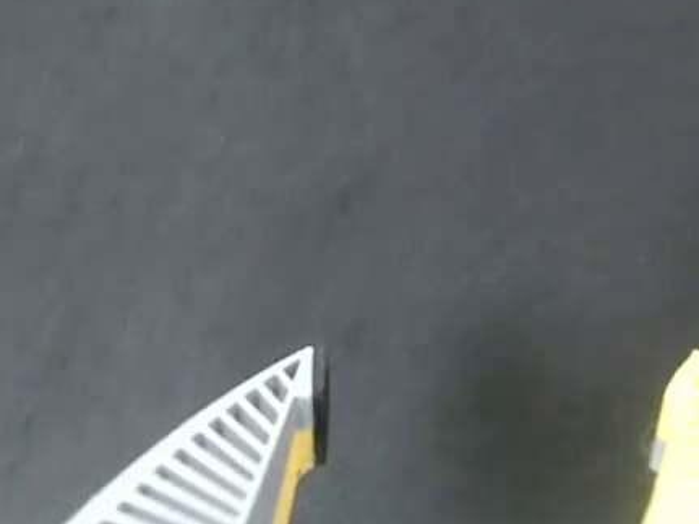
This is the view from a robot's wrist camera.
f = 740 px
the point at (419, 356) depth from viewpoint: 7.2 in.
the point at (652, 185) camera distance: 7.4 in.
the point at (373, 322) observed depth: 7.3 in.
the point at (65, 132) depth (from camera): 7.8 in.
depth to the point at (182, 57): 7.9 in.
